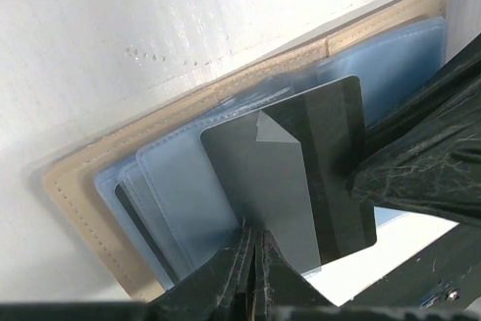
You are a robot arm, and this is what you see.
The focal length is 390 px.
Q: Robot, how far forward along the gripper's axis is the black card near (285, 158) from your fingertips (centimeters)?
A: 1.3 centimeters
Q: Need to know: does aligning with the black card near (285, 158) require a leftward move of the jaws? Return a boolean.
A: false
